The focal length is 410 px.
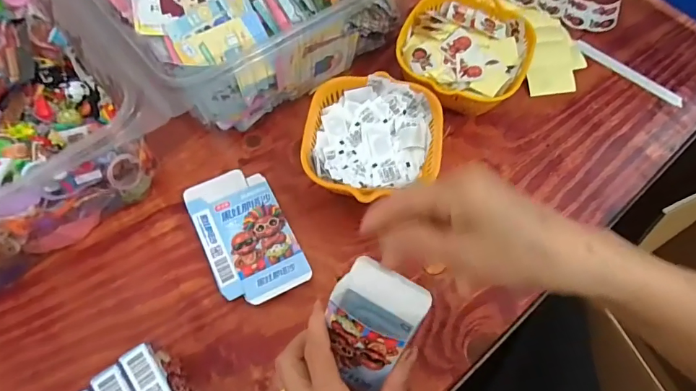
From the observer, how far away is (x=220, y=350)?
1.264ft

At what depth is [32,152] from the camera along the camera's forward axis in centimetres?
39.8

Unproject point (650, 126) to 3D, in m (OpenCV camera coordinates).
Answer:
(0.368, -0.084, 0.487)

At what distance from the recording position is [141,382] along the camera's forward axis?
1.041 feet

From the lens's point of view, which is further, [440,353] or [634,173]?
[634,173]

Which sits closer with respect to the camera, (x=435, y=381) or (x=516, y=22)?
(x=435, y=381)

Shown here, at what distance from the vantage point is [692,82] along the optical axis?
51.9cm

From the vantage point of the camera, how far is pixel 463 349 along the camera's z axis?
38.2cm

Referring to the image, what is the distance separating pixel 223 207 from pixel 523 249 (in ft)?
1.012

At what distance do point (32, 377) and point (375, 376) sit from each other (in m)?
0.307

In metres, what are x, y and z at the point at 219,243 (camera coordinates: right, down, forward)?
(-0.128, 0.048, 0.422)

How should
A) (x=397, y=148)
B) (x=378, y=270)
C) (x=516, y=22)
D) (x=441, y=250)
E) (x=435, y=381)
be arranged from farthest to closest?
(x=516, y=22) → (x=397, y=148) → (x=435, y=381) → (x=378, y=270) → (x=441, y=250)

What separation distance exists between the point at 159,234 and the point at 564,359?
18.85 inches

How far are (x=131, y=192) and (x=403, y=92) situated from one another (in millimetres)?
305

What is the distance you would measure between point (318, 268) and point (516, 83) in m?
0.296

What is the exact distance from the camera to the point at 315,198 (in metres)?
0.451

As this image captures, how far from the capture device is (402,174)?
426 millimetres

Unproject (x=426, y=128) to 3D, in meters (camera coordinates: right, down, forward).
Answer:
(0.086, -0.074, 0.449)

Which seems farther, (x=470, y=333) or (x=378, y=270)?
(x=470, y=333)

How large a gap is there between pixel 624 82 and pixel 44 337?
70.4cm

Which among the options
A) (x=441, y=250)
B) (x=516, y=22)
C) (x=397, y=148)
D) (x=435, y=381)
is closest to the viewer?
(x=441, y=250)

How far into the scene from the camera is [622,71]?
526 mm

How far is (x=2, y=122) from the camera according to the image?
41.7 centimetres
